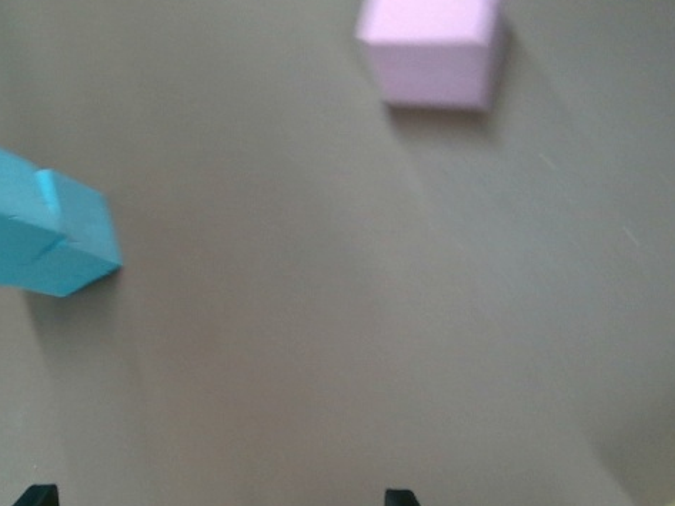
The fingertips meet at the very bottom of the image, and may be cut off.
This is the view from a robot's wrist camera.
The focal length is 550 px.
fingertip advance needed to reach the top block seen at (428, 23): 0.13 metres.
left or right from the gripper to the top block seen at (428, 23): Right.
